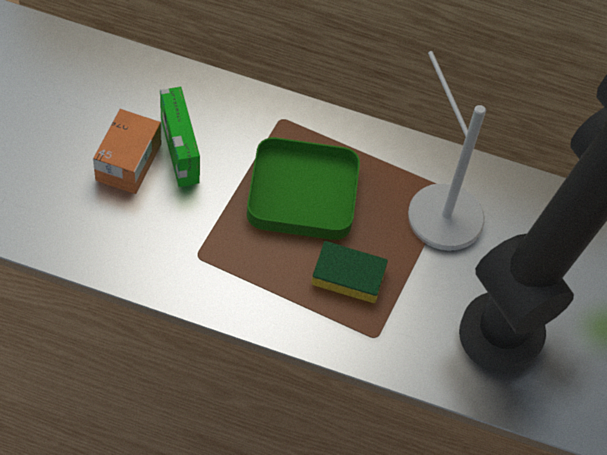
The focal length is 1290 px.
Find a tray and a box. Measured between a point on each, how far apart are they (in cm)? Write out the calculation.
Tray: at (303, 188), depth ≈ 229.9 cm
Box: at (127, 151), depth ≈ 223.5 cm
Offset across the image ≈ 31.1 cm
Depth offset = 229.9 − 223.5 = 6.4 cm
Straight-line distance = √(offset across the image² + depth offset²) = √(31.1² + 6.4²) = 31.8 cm
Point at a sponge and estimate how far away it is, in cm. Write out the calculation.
Location: (349, 271)
Edges: (317, 262), (381, 281)
Apparent span = √((381 − 317)² + (281 − 262)²) = 67 px
Actual span ≈ 11.3 cm
Distance from the camera = focal length × actual span / apparent span = 1290 × 11.3 / 67 = 217.6 cm
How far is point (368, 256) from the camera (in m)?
2.201
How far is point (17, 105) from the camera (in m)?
2.354
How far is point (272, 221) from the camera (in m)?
2.223
